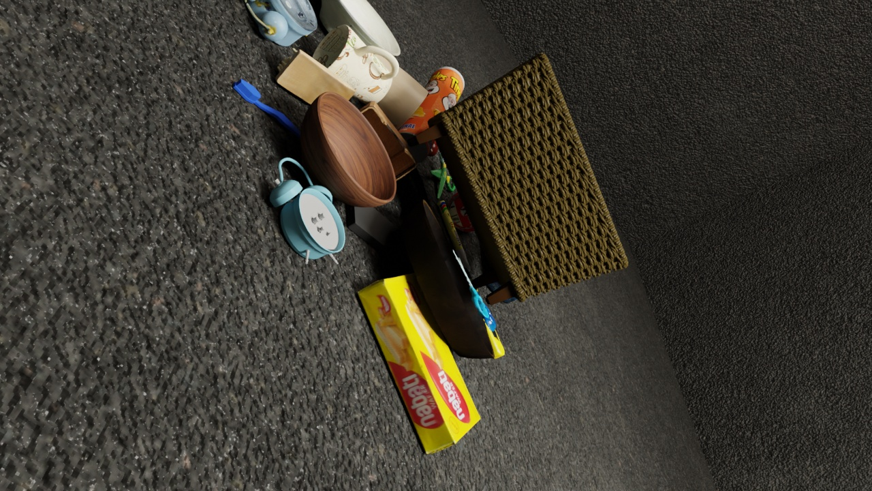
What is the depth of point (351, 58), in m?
0.844
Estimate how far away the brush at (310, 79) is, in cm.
81.9
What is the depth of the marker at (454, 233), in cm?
106.8
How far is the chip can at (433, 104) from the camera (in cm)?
107.0
